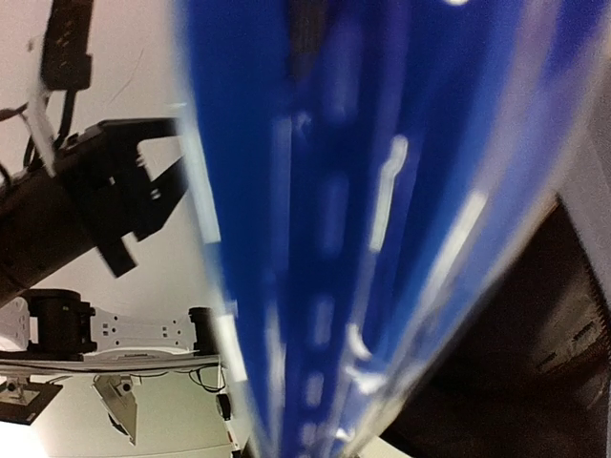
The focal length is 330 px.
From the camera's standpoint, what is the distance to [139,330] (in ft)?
1.443

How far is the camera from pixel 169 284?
714 mm

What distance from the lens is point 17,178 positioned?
13.6 centimetres

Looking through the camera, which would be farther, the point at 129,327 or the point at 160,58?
the point at 160,58

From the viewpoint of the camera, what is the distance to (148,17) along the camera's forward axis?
0.471 meters

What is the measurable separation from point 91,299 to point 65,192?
640mm

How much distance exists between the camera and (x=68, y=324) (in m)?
0.337

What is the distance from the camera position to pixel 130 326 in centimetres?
42.5

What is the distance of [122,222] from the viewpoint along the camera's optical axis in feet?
0.506

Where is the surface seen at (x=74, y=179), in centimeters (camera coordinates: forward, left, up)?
(13.0, 10.6, 2.4)

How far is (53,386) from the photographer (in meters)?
0.732

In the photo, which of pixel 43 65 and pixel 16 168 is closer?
pixel 43 65

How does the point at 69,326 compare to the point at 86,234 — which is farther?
the point at 69,326

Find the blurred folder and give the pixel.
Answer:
(363, 239)

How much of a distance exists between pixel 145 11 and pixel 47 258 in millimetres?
542

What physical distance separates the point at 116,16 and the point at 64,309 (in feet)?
1.632

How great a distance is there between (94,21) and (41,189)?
0.514 m

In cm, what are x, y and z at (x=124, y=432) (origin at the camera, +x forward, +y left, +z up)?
(65.4, 44.8, -52.3)
